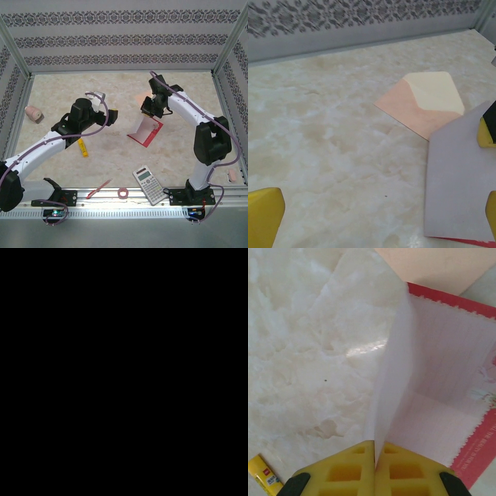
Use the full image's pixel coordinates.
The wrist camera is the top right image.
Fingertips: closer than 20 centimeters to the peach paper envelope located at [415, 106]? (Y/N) N.
